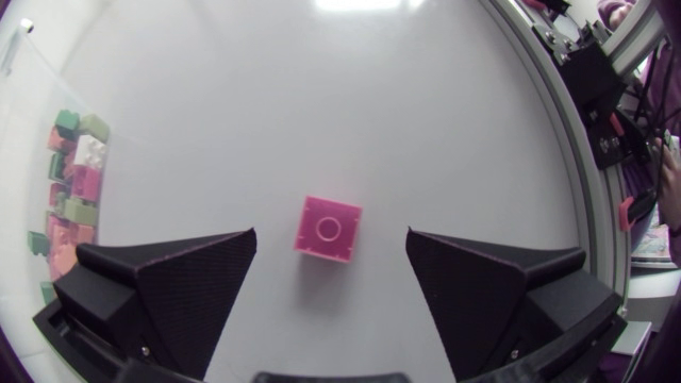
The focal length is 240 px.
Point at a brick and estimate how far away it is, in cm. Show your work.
Location: (329, 226)
Opposite edges: (300, 222), (356, 236)
Span in the image = sqrt((356 - 300)^2 + (236 - 222)^2) = 58 px
Real span ≈ 3.1 cm
Distance from the camera = focal length * real span / span in the image = 240 * 3.1 / 58 = 12.8 cm
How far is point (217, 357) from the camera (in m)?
0.126
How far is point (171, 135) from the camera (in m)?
0.175
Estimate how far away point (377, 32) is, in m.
0.191
